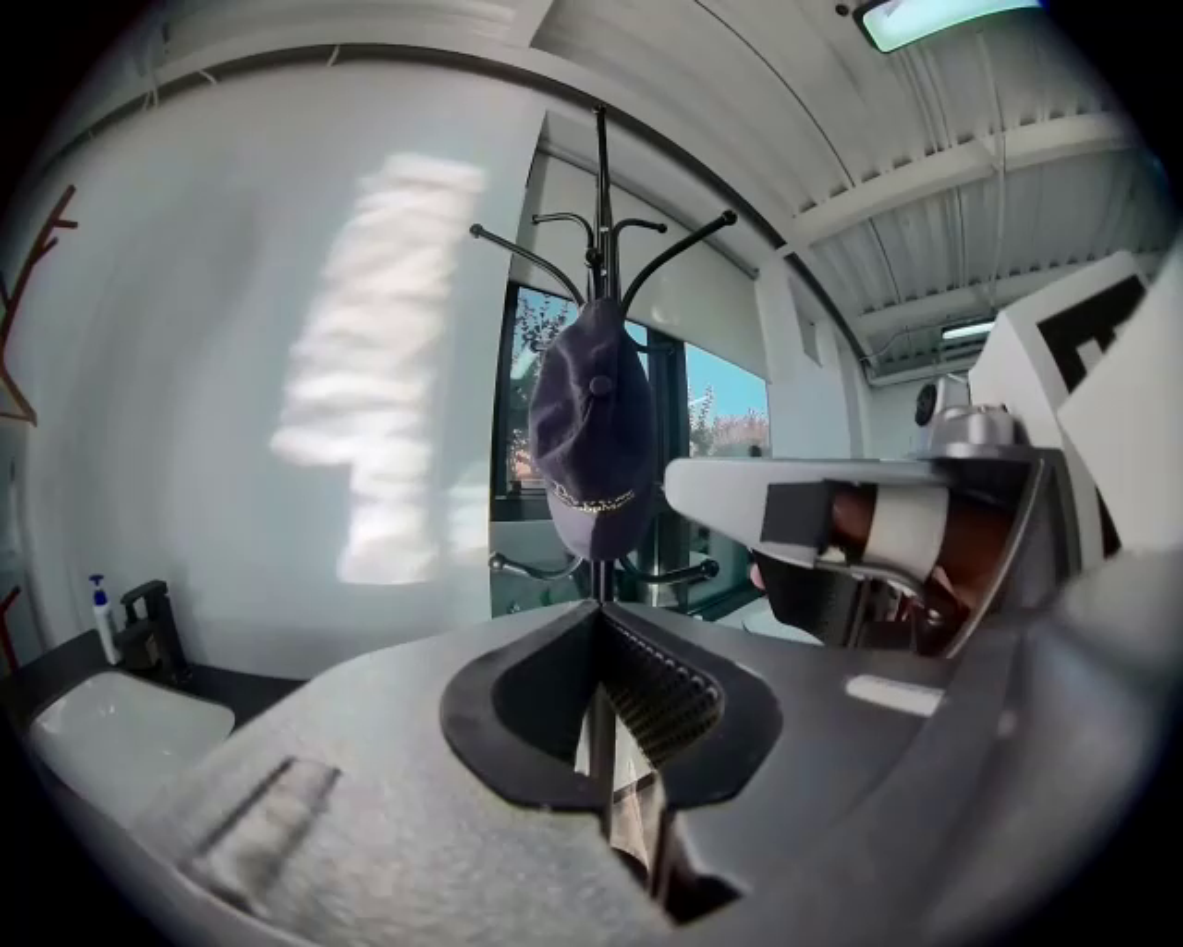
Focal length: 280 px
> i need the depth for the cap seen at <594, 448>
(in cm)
~21.0 cm.
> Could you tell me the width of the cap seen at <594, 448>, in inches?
~4.4 in.
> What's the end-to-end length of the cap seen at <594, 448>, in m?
~0.266 m.
